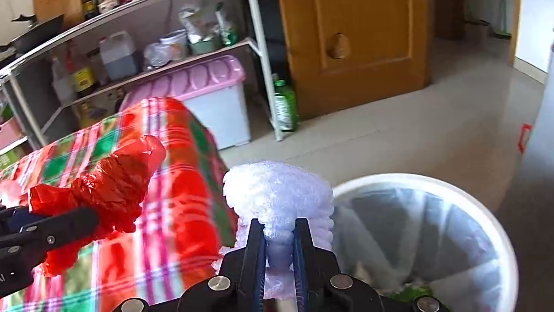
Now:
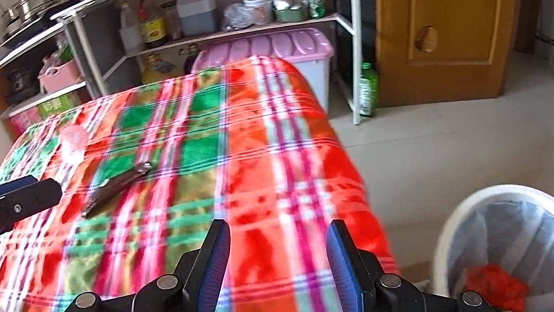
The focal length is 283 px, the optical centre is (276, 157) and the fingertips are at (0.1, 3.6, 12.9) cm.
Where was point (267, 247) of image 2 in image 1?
[122, 255]
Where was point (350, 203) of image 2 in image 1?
[185, 215]
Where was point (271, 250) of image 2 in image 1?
[125, 256]
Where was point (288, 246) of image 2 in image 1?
[136, 253]
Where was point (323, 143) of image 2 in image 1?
[177, 169]
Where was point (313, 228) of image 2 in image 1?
[153, 237]
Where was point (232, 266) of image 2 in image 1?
[100, 271]
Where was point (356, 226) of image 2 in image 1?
[186, 233]
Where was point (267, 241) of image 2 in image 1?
[123, 250]
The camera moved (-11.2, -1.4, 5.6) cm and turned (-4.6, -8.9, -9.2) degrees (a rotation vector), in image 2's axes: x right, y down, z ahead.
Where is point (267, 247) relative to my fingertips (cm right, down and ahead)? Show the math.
In image 1: (122, 255)
Lens distortion: too large to triangulate
Depth ≈ 19.5 cm
Right of the camera ≈ -0.7 cm
Down from the camera ≈ 6.4 cm
From the fingertips = (right, down, depth) − fingertips = (-0.7, 6.4, 19.5) − (0.1, 3.6, 12.9) = (-0.8, 2.8, 6.6) cm
If I closed now, would that point be between the fingertips? no
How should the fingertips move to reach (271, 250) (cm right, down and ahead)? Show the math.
In image 1: (125, 256)
Lens distortion: too large to triangulate
Depth ≈ 19.4 cm
Right of the camera ≈ -0.3 cm
Down from the camera ≈ 6.6 cm
From the fingertips = (right, down, depth) − fingertips = (-0.3, 6.6, 19.4) − (0.1, 3.6, 12.9) = (-0.4, 3.0, 6.5) cm
If I closed now, would that point be between the fingertips? no
